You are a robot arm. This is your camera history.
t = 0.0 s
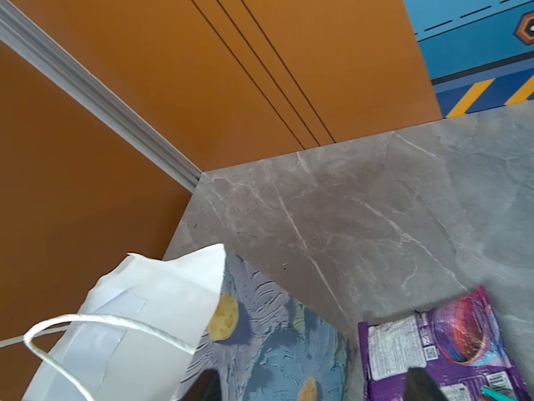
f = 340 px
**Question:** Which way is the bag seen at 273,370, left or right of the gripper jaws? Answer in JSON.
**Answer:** {"estimate": "left"}

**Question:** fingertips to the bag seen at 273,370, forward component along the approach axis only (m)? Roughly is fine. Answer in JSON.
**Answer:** {"estimate_m": 0.12}

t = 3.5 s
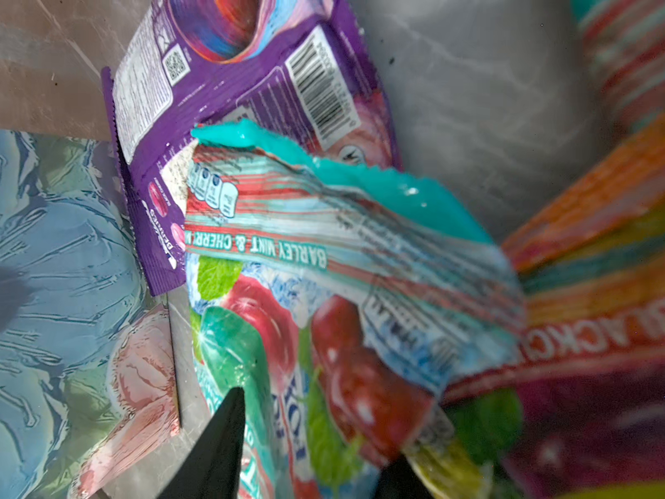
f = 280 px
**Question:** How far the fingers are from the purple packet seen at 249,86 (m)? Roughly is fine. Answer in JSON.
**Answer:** {"estimate_m": 0.11}

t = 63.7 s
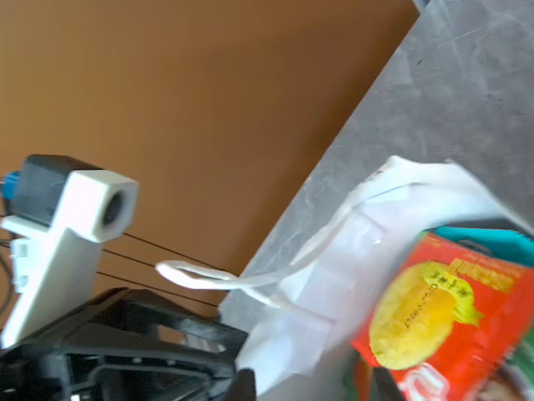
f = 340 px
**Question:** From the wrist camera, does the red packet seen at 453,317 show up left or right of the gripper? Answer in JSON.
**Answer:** {"estimate": "right"}

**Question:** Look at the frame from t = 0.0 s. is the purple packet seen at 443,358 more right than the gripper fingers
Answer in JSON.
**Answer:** {"estimate": true}

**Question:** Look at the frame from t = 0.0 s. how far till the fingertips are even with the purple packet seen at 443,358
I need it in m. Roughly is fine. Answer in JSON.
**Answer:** {"estimate_m": 0.18}

